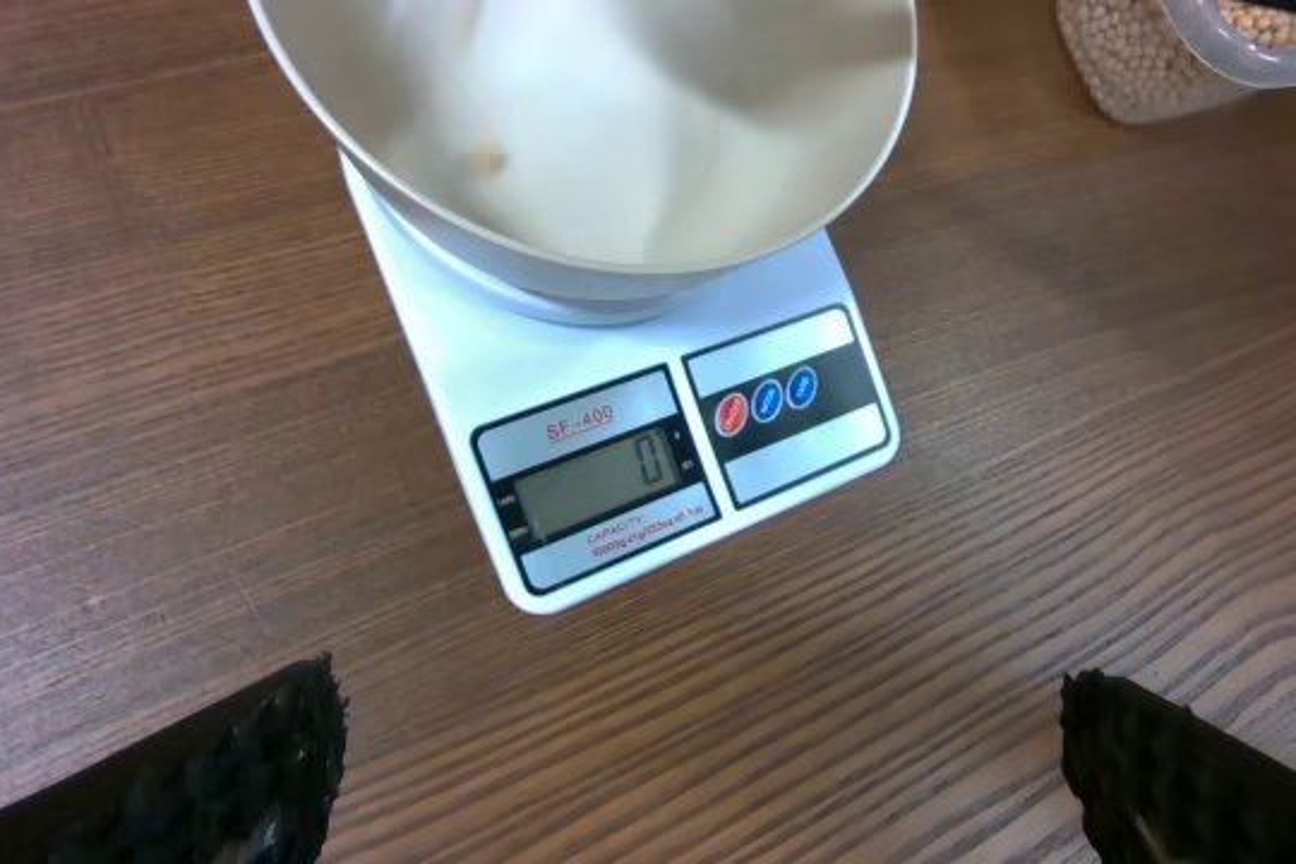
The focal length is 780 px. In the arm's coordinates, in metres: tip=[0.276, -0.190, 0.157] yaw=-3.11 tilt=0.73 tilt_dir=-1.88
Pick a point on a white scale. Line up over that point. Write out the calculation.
White scale: pixel (642, 433)
Spot straight below the gripper: (569, 646)
Offset right in the picture ≈ 0.018 m
Offset up in the picture ≈ 0.068 m
Picture right, in the arm's axes = (cos(yaw), sin(yaw)) = (cos(-3.11), sin(-3.11)) = (-1.000, -0.032)
Picture up, in the arm's axes = (-sin(yaw), cos(yaw)) = (0.032, -1.000)
Move = offset right × picture right + offset up × picture up = 0.018 × (-1.000, -0.032) + 0.068 × (0.032, -1.000) = (-0.016, -0.069) m
New position = tip + move = (0.276, -0.190) + (-0.016, -0.069) = (0.260, -0.259) m
Distance to move = √((-0.016)² + (-0.069)²) = 0.071 m
Already lined up (within 0.02 m)? 0.071 ≥ 0.02, so no
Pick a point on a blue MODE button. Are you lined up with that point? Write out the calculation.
Blue MODE button: pixel (802, 382)
Spot straight below the gripper: (569, 646)
Offset right in the picture ≈ 0.075 m
Offset up in the picture ≈ 0.092 m
Picture right, in the arm's axes = (cos(yaw), sin(yaw)) = (cos(-3.11), sin(-3.11)) = (-1.000, -0.032)
Picture up, in the arm's axes = (-sin(yaw), cos(yaw)) = (0.032, -1.000)
Move = offset right × picture right + offset up × picture up = 0.075 × (-1.000, -0.032) + 0.092 × (0.032, -1.000) = (-0.072, -0.094) m
New position = tip + move = (0.276, -0.190) + (-0.072, -0.094) = (0.204, -0.284) m
Distance to move = √((-0.072)² + (-0.094)²) = 0.118 m
Lined up (within 0.02 m)? 0.118 ≥ 0.02, so no
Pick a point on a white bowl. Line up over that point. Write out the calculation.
White bowl: pixel (685, 121)
Spot straight below the gripper: (569, 646)
Offset right in the picture ≈ 0.024 m
Offset up in the picture ≈ 0.170 m
Picture right, in the arm's axes = (cos(yaw), sin(yaw)) = (cos(-3.11), sin(-3.11)) = (-1.000, -0.032)
Picture up, in the arm's axes = (-sin(yaw), cos(yaw)) = (0.032, -1.000)
Move = offset right × picture right + offset up × picture up = 0.024 × (-1.000, -0.032) + 0.170 × (0.032, -1.000) = (-0.019, -0.171) m
New position = tip + move = (0.276, -0.190) + (-0.019, -0.171) = (0.257, -0.361) m
Distance to move = √((-0.019)² + (-0.171)²) = 0.172 m
Already lined up (within 0.02 m)? 0.172 ≥ 0.02, so no
